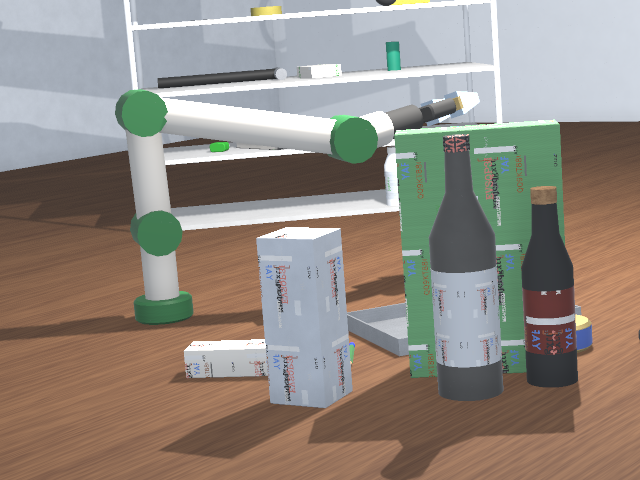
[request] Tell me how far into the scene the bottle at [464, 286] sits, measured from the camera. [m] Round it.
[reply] Maybe 1.4 m.
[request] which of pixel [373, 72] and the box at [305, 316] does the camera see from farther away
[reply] Pixel [373, 72] is the farther one.
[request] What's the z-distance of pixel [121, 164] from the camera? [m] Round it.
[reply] It's 4.4 m away.
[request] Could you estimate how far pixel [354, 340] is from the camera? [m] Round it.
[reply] 1.8 m, roughly.
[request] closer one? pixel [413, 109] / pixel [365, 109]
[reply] Pixel [413, 109] is nearer.
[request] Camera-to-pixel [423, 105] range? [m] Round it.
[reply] I'd estimate 2.1 m.
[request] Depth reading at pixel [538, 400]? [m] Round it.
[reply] Close to 1.5 m.
